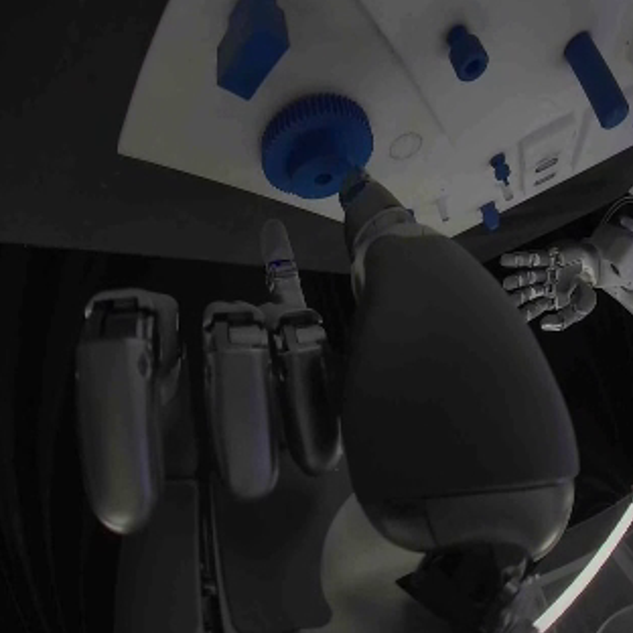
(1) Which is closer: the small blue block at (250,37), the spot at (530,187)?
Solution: the small blue block at (250,37)
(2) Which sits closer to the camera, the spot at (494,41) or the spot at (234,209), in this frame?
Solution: the spot at (494,41)
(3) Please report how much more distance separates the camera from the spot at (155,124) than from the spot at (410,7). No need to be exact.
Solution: 4 centimetres
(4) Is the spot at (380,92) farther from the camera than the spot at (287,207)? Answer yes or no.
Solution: no
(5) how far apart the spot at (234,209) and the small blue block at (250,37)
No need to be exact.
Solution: 15 centimetres
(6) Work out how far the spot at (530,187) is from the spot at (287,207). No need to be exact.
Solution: 27 centimetres
